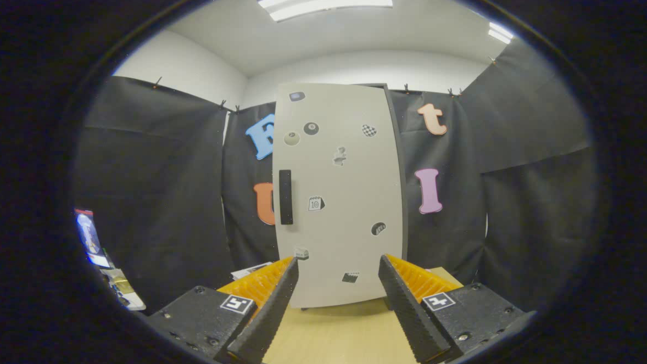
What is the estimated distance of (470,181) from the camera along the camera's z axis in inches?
32.39

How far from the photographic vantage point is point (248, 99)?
163.7 cm

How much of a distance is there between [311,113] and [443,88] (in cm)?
144.4

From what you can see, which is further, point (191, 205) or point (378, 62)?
point (378, 62)

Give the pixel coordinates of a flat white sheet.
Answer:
[249, 270]

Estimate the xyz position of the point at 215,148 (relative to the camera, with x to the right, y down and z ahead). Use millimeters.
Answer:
(-769, -283, 1066)

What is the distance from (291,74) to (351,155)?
5.885 feet

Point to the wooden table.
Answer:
(337, 335)

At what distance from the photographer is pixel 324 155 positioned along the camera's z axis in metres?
0.422

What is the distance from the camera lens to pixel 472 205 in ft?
2.619

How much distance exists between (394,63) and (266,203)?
72.02 inches

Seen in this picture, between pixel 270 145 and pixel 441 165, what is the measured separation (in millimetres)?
1109

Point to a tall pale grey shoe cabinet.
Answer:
(340,198)

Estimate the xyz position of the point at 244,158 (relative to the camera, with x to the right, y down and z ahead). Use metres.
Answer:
(-0.551, -0.193, 1.151)

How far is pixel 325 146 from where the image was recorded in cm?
42.6

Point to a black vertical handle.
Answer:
(286, 198)

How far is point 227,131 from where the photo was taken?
1.161m

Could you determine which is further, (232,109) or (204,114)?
(232,109)

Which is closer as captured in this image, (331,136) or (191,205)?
(331,136)

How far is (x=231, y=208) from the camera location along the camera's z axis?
1060 mm

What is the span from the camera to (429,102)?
0.950 meters
